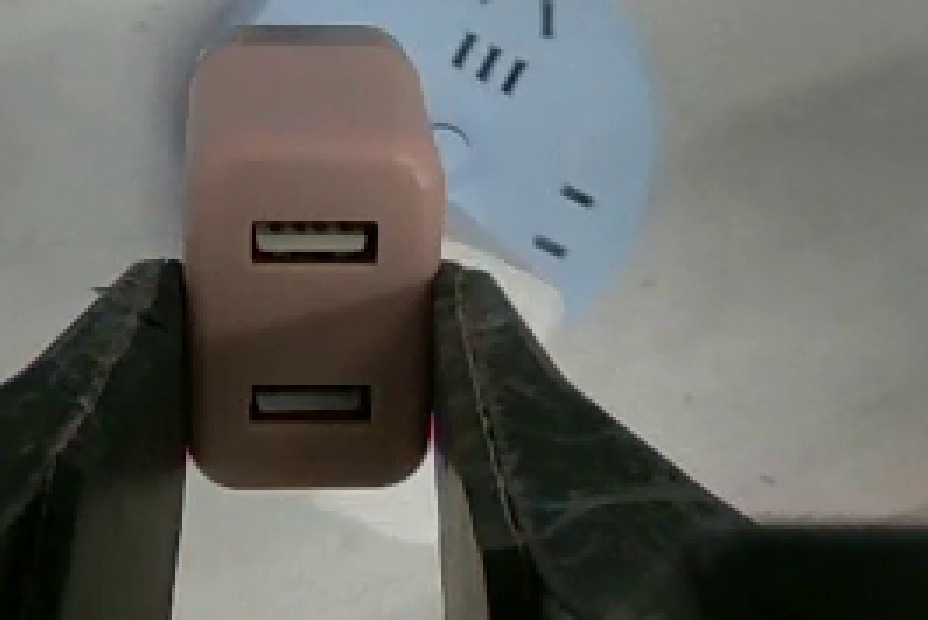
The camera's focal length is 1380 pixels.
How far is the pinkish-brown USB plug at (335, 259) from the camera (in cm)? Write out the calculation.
Physical span: about 2.5 cm
Edge pixels: (187, 259), (435, 259)
Span in pixels = 435 - 187 = 248 px
Distance from the camera = focal length * physical span / span in pixels = 1380 * 2.5 / 248 = 13.9 cm
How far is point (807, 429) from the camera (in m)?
0.363
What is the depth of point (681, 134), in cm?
33.8
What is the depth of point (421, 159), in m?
0.135
